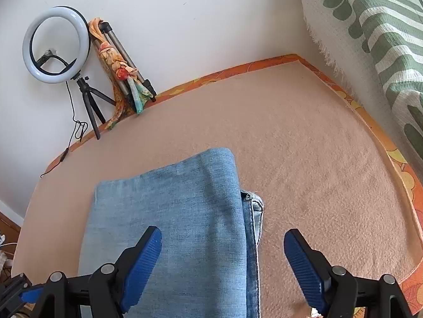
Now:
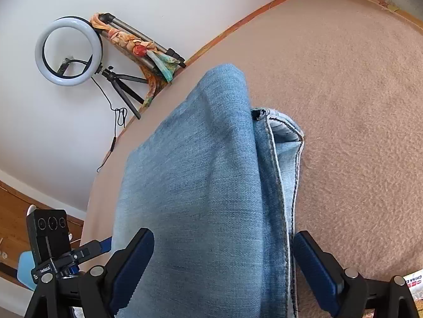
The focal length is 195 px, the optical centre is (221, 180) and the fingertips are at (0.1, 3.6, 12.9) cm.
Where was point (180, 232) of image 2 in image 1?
[184, 269]
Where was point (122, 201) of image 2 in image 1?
[95, 230]
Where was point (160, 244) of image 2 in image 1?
[163, 277]
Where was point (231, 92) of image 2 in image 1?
[231, 177]
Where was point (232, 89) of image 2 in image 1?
[231, 175]
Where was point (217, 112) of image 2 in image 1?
[219, 190]
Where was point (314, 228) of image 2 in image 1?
[267, 268]
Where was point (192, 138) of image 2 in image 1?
[190, 199]
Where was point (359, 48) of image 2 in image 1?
[316, 142]
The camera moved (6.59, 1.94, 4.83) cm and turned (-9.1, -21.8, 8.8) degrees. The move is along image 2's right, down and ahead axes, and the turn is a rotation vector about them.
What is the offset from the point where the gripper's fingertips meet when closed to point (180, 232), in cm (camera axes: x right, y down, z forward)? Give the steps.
In image 1: (184, 269)
Lens distortion: significant, but it mostly cancels in the depth
Corrected for the turn = (184, 269) rotated by (9.1, 21.8, -8.8) degrees = (270, 233)
Parallax in x = 270 - 180 = 90 px
Pixels from centre = 270 - 221 = 49 px
Depth = (focal length · move right - pixels from centre · move ahead) / parallax = (195 · 6.59 - 49 · 4.83) / 90 = (1285.05 - 236.67) / 90 = 1048.38 / 90 = 11.6 cm
Right of the camera ≈ -2.6 cm
Down from the camera ≈ 3.2 cm
Offset = (right, down, depth) - fingertips = (-2.6, 3.2, 11.6) - (0.1, 3.6, 12.9) = (-2.7, -0.4, -1.3) cm
Would closing now pinch that exact spot? maybe
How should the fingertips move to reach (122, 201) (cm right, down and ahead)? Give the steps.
In image 1: (95, 230)
Lens distortion: too large to triangulate
Depth ≈ 24.6 cm
Right of the camera ≈ -13.9 cm
Down from the camera ≈ 3.0 cm
Offset = (right, down, depth) - fingertips = (-13.9, 3.0, 24.6) - (0.1, 3.6, 12.9) = (-14.0, -0.6, 11.7) cm
Would closing now pinch that exact spot? no
